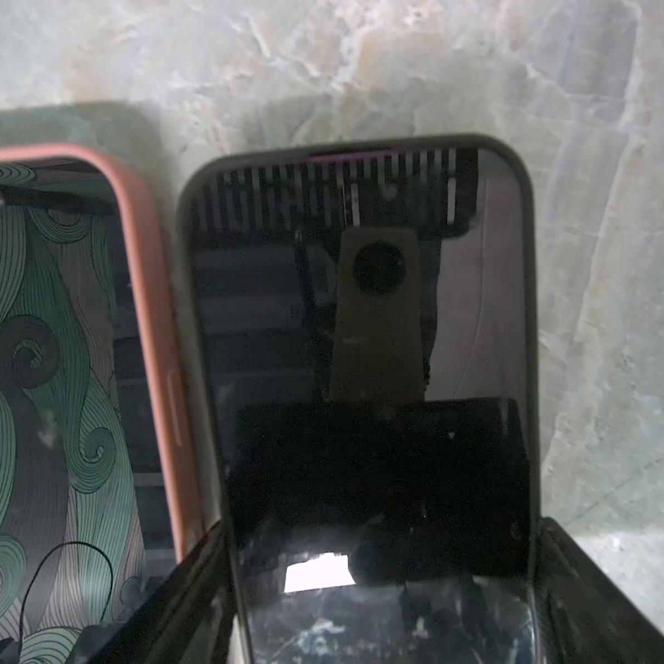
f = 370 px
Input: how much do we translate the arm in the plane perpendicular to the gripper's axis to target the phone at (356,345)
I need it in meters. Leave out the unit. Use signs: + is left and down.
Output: +0.005, -0.048
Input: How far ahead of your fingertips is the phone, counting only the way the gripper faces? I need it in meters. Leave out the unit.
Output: 0.009
